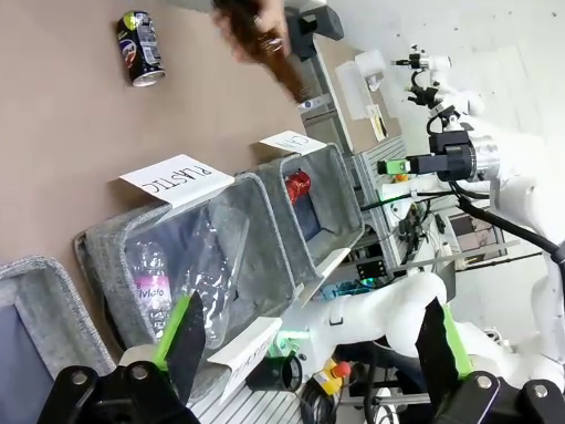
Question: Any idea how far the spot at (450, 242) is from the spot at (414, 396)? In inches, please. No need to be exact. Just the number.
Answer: 70

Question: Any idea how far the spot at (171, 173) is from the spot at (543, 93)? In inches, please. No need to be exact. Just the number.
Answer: 123

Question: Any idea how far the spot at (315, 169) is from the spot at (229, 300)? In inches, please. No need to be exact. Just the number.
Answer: 17

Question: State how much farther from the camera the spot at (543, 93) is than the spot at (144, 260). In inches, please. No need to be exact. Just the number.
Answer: 83

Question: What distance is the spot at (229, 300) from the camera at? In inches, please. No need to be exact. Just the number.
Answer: 25

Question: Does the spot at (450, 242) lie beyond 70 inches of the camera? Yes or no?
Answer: Yes.

